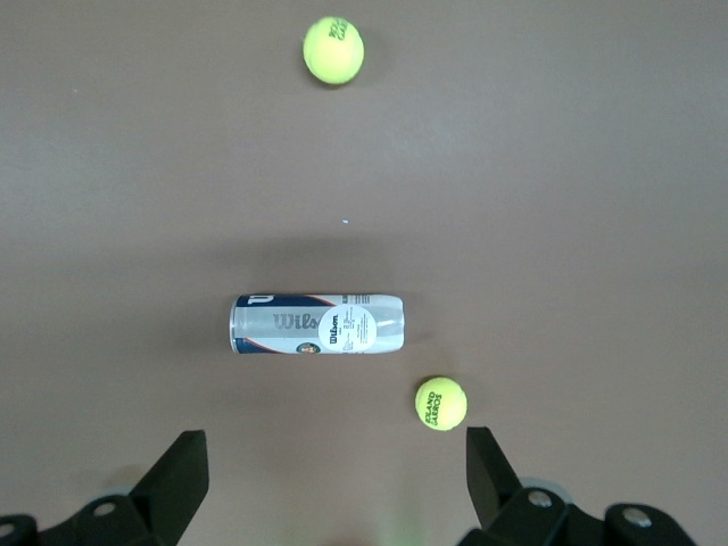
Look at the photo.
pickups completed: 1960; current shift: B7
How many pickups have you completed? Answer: 1960 pickups
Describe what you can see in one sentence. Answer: A clear Wilson container lies on its side on a plain grey-brown surface with yellow-green tennis balls nearby, and dark gripper fingers show at the bottom corners.
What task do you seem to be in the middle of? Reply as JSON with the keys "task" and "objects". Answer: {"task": "possibly picking up tennis balls or putting them in their container", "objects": ["tennis balls", "clear cylindrical container"]}
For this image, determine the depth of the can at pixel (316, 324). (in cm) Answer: 53.2
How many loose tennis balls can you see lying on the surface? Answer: Two tennis balls
